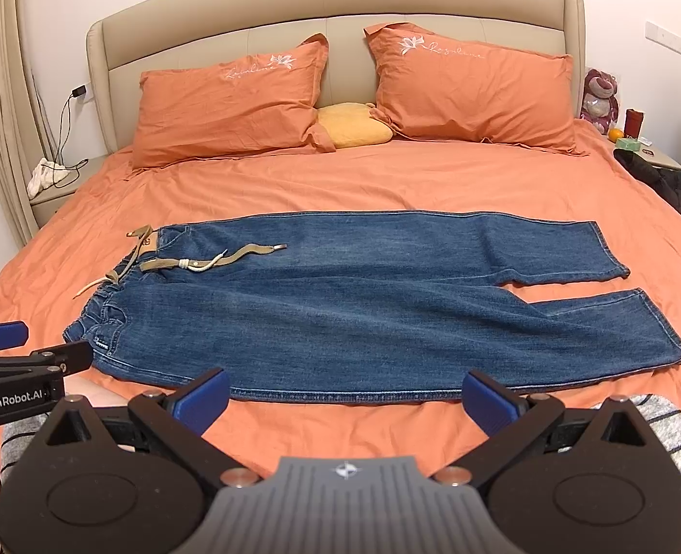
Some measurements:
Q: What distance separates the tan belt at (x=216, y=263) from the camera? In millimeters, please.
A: about 575 mm
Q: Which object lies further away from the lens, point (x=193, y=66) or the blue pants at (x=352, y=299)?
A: point (x=193, y=66)
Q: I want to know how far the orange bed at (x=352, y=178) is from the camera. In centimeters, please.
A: about 84.6 cm
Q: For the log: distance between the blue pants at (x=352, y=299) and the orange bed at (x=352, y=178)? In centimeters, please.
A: about 41.8 cm
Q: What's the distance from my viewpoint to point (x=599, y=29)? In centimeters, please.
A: about 93.7 cm
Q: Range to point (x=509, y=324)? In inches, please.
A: about 18.2 in
